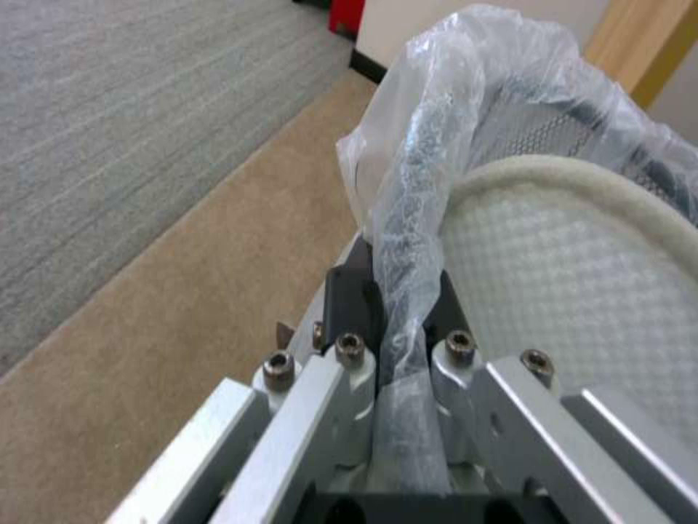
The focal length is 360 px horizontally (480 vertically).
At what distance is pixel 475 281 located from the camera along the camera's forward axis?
170mm

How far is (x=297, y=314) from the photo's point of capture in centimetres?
58.3

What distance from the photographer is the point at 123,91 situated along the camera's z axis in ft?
2.52

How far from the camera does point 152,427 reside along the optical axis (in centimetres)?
44.0

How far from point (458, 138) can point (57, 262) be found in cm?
61.8

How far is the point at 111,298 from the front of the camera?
0.51 m

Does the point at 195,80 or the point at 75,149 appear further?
the point at 195,80

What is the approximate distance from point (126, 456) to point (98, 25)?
2.818ft

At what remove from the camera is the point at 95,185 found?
61.2 centimetres

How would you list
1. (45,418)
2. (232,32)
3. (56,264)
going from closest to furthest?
(45,418), (56,264), (232,32)

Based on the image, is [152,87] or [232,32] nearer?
[152,87]

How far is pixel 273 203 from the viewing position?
70.3 cm

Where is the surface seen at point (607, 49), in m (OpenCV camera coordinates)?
(0.355, -0.220, 0.479)

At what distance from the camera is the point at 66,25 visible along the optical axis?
840 mm

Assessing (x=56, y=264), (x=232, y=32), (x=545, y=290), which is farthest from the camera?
(x=232, y=32)

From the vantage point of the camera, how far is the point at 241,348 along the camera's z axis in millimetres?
527

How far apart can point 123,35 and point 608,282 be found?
3.575 feet

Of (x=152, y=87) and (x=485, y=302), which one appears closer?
(x=485, y=302)

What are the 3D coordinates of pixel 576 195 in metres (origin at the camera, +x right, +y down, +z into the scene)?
(0.106, -0.024, 0.162)

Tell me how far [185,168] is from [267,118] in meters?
0.24

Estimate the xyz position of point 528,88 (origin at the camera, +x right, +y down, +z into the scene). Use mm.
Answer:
(77, -56, 149)

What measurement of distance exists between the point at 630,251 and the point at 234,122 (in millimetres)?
800

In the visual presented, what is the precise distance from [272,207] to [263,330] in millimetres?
217
